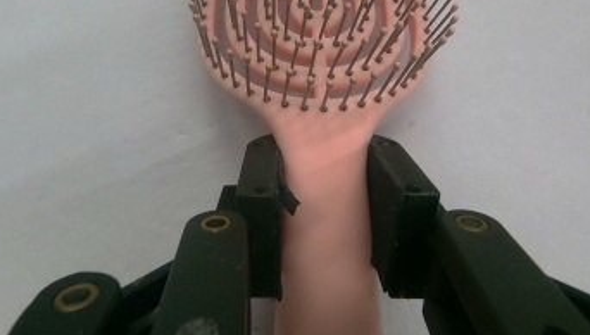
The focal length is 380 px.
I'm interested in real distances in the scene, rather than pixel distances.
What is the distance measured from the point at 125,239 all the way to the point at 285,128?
62 millimetres

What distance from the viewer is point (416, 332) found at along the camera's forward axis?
11.1cm

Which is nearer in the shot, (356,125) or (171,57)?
(356,125)

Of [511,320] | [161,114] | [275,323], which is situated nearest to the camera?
[511,320]

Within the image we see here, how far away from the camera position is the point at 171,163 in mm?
119

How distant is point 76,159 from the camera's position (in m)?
0.12

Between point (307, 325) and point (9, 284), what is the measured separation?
0.09 m

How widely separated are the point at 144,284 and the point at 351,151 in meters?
0.06

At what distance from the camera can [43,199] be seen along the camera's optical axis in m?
0.11

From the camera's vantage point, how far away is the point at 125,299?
0.06 m

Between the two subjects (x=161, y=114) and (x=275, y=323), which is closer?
(x=275, y=323)

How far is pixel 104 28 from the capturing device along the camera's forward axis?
0.422ft

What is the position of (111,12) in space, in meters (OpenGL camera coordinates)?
(-0.066, 0.055, -0.130)

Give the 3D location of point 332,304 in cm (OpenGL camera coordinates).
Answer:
(0.8, -3.1, -8.4)

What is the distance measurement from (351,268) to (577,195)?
0.290 feet

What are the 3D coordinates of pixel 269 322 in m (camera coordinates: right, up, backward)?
(-0.006, -0.037, -0.089)

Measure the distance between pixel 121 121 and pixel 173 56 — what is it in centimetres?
2.9

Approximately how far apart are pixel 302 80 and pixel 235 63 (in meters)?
0.02

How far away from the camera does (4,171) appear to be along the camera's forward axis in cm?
11.5

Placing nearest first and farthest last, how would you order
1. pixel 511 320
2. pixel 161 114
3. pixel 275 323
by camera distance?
pixel 511 320, pixel 275 323, pixel 161 114

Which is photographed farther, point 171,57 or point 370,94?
point 171,57

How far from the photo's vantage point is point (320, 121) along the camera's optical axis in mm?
93

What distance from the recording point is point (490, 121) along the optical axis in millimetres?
129
